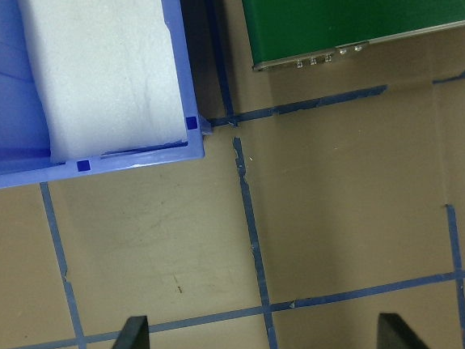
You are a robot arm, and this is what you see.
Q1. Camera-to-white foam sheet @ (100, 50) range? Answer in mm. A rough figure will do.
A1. 405mm

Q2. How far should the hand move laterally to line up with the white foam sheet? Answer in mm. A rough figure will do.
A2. left: 155mm

